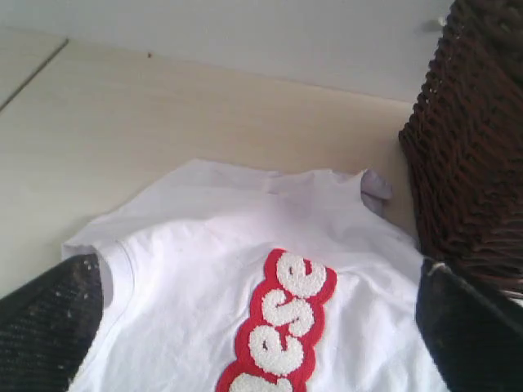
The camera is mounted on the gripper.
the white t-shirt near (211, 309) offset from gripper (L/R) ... Left 4.4 cm
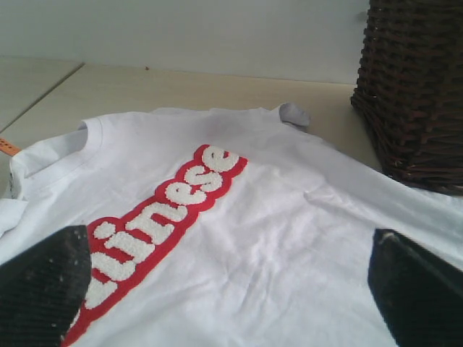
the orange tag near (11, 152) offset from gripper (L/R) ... Left 27.7 cm
